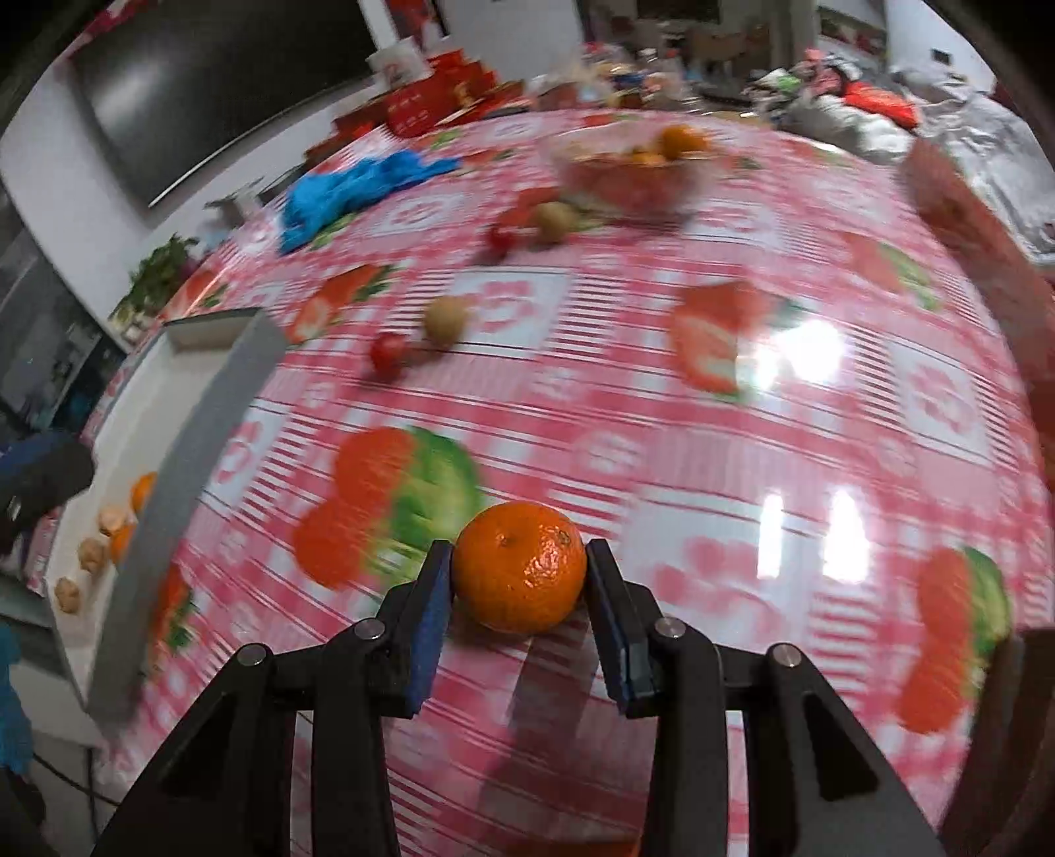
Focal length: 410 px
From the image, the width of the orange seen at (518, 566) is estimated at 1.4 in.
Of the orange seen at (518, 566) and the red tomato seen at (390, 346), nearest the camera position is the orange.
